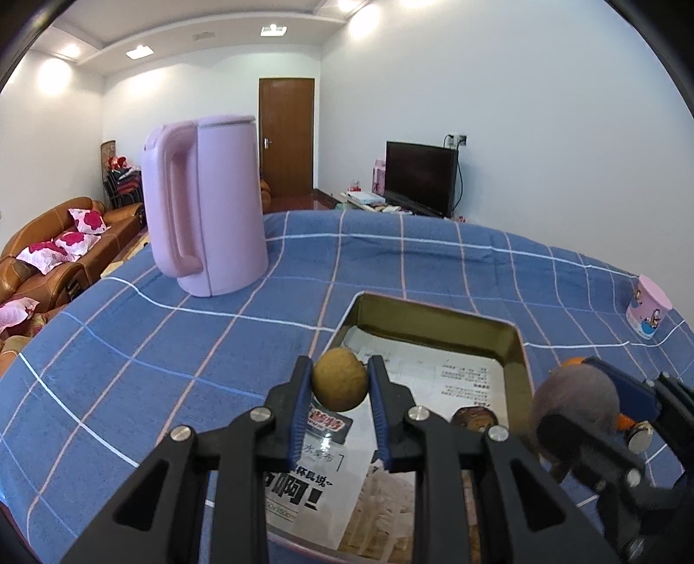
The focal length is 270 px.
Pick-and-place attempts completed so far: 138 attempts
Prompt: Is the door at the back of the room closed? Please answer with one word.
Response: Yes

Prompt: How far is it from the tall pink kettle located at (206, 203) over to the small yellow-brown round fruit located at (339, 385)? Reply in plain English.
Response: 24.7 centimeters or so.

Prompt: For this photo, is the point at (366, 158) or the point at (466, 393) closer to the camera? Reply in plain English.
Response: I'd say the point at (466, 393).

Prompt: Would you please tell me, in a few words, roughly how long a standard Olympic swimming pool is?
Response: About 50 metres

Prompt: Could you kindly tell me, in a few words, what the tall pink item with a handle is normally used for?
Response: Boiling water

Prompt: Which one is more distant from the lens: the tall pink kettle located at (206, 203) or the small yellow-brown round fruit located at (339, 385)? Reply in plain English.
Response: The tall pink kettle, by depth.

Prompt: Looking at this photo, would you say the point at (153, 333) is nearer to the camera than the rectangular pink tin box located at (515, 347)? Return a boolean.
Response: false

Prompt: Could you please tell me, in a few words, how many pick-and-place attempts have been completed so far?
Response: 138 attempts

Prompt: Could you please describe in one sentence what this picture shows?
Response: A black gripper holds a small yellow-brown round object above an open rectangular tin on a table with a blue checked cloth, with a pink kettle nearby and a living room behind.

